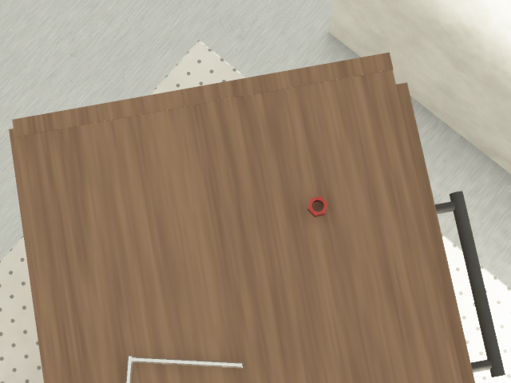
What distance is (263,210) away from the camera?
0.716 meters

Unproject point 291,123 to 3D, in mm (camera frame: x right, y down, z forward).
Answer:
(26, -50, 729)

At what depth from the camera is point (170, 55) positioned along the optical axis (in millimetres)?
1820

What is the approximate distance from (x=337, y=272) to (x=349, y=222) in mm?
37

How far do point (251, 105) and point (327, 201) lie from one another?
91 millimetres

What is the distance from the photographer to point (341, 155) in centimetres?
72.4

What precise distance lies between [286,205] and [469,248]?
16.0 cm

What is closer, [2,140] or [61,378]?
[61,378]

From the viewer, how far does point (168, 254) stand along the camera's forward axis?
2.328ft

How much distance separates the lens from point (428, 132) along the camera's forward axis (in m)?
1.788

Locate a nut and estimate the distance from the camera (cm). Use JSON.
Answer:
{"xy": [314, 212], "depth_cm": 70.8}

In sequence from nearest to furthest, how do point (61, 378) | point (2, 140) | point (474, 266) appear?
point (61, 378) → point (474, 266) → point (2, 140)

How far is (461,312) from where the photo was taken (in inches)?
43.26

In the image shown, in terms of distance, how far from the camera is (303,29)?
182.9 centimetres

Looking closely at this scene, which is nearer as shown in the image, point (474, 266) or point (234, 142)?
point (234, 142)

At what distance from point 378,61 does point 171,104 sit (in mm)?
156

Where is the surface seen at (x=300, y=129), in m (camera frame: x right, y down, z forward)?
(0.033, -0.045, 0.728)

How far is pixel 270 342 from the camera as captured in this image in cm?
69.6
